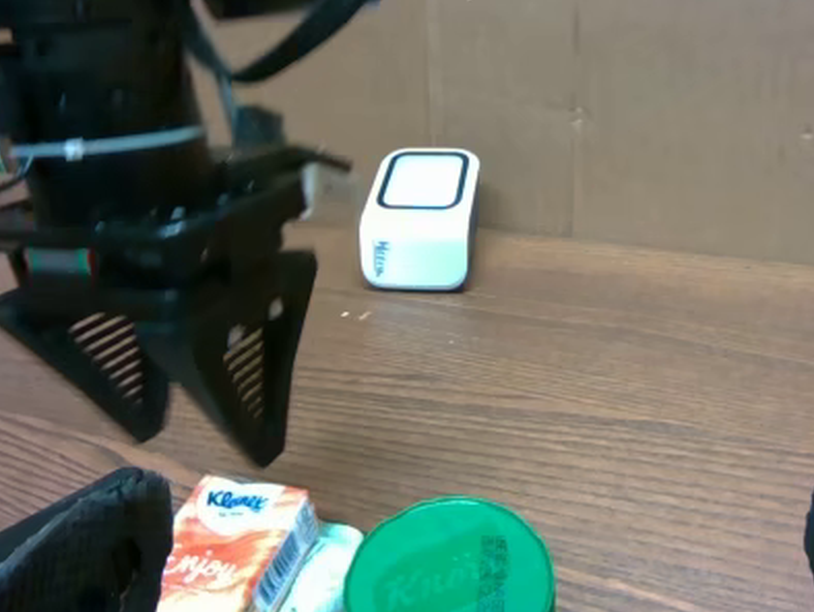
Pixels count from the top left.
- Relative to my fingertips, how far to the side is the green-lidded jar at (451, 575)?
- It's 0.5 in left.
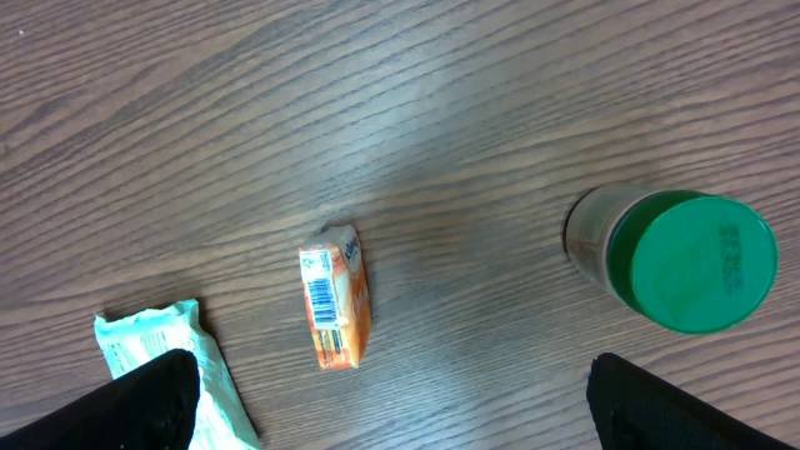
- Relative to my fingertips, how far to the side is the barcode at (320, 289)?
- It's 1.7 in left.
